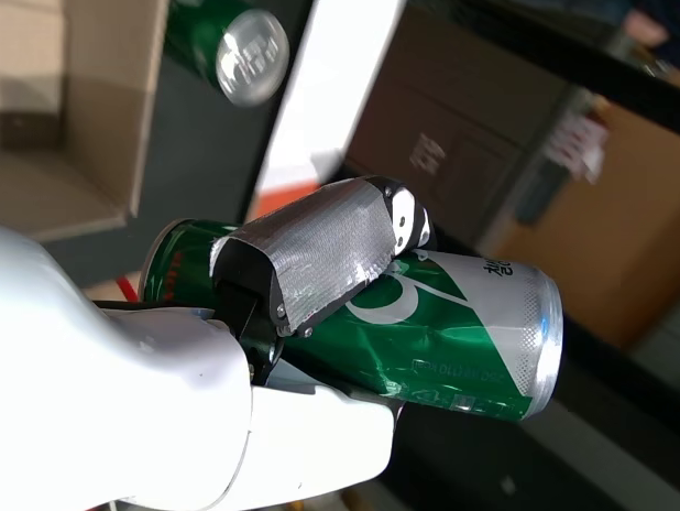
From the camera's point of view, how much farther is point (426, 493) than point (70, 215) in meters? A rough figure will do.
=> 2.3 m
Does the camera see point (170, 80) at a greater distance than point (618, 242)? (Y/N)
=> N
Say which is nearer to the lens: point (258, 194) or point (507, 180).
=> point (258, 194)
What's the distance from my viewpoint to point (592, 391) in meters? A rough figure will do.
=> 2.0 m
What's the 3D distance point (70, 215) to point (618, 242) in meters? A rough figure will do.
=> 2.0 m
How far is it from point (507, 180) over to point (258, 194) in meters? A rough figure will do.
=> 1.3 m
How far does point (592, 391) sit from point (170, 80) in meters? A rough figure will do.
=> 2.2 m
